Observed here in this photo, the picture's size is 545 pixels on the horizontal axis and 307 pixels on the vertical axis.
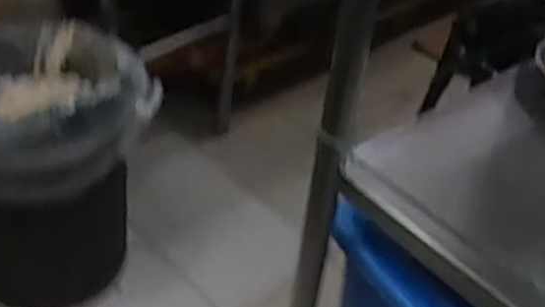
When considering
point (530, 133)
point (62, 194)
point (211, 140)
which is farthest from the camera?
point (211, 140)

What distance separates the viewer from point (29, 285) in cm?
159.6

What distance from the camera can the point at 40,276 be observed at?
1.61 m

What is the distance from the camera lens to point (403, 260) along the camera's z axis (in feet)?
2.96

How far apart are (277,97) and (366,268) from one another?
114.0cm

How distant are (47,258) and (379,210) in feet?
3.01

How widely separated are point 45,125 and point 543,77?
2.553 ft

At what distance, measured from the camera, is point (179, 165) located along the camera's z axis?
172.2cm

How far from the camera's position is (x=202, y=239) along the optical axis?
1.80 metres

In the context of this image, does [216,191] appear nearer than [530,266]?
No

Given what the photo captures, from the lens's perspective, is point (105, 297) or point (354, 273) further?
point (105, 297)

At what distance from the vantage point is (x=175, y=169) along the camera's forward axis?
1.73 m

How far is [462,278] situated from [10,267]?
1.03 meters

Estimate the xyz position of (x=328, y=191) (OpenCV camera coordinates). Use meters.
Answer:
(0.070, 0.048, 0.993)

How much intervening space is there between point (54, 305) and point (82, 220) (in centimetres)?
20.6

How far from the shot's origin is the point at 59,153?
1.38 meters

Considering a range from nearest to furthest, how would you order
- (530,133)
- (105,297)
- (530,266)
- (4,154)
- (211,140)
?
1. (530,266)
2. (530,133)
3. (4,154)
4. (105,297)
5. (211,140)

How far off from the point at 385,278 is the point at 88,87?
0.80m

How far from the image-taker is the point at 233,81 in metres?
2.09

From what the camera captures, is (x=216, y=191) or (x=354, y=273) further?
(x=216, y=191)

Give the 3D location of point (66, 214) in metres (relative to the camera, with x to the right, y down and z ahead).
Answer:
(-0.410, 0.120, 1.544)

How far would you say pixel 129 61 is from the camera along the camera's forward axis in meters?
1.41

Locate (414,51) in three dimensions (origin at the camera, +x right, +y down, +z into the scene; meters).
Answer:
(0.407, -0.292, 2.248)
